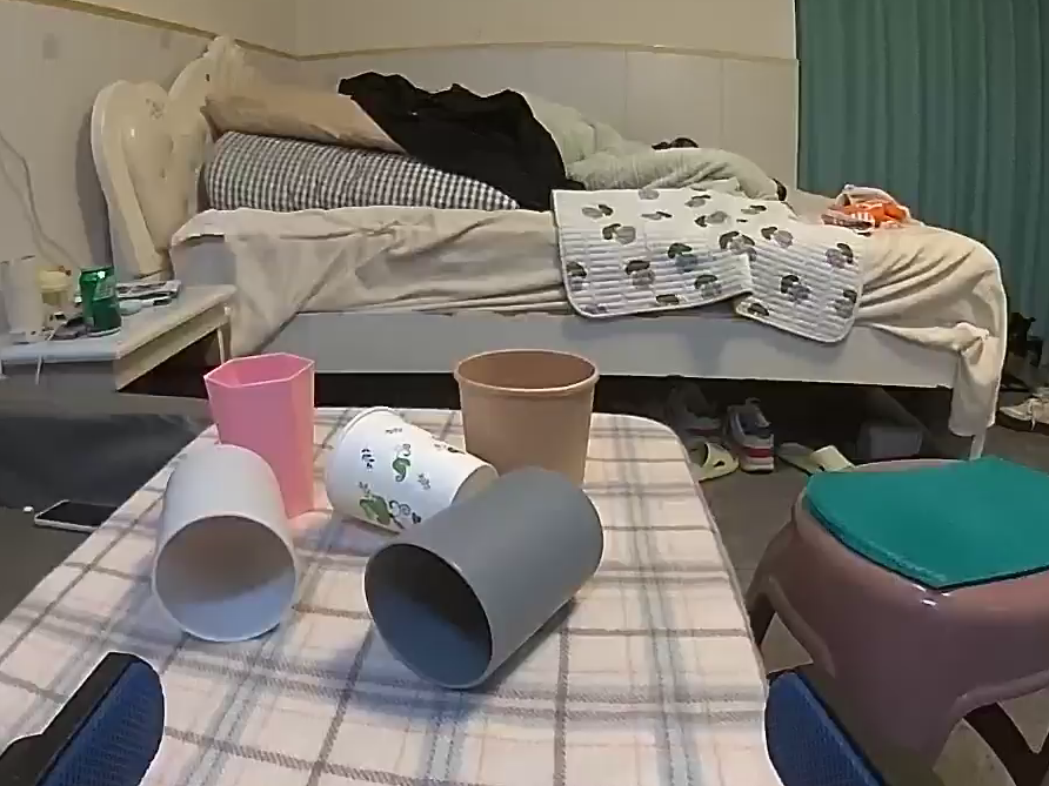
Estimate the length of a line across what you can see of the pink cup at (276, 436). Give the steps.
Real span ≈ 6.0 cm
Edges: (218, 437), (315, 436)
Span in pixels = √((315 - 218)² + (437 - 436)²) = 97 px
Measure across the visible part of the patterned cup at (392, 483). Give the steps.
Real span ≈ 6.1 cm
Edges: (370, 523), (423, 430)
Span in pixels = √((423 - 370)² + (523 - 430)²) = 107 px
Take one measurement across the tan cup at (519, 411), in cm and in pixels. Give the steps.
Real span ≈ 7.9 cm
Edges: (460, 403), (591, 421)
Span in pixels = √((591 - 460)² + (421 - 403)²) = 132 px
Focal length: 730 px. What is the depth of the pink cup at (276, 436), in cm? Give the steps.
Depth = focal length · real span / span in pixels = 730 · 6.0 / 97 = 45.2 cm
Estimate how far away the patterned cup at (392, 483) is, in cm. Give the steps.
Depth = focal length · real span / span in pixels = 730 · 6.1 / 107 = 41.6 cm
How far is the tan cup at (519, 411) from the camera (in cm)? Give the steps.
Depth = focal length · real span / span in pixels = 730 · 7.9 / 132 = 43.7 cm
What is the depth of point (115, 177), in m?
1.41
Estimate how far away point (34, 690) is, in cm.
29.2
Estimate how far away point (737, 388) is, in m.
1.75
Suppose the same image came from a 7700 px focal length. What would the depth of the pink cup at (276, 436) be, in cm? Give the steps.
Depth = focal length · real span / span in pixels = 7700 · 6.0 / 97 = 476.3 cm
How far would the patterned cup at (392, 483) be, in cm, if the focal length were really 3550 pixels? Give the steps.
Depth = focal length · real span / span in pixels = 3550 · 6.1 / 107 = 202.4 cm
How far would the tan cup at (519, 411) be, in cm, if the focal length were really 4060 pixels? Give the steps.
Depth = focal length · real span / span in pixels = 4060 · 7.9 / 132 = 243.0 cm
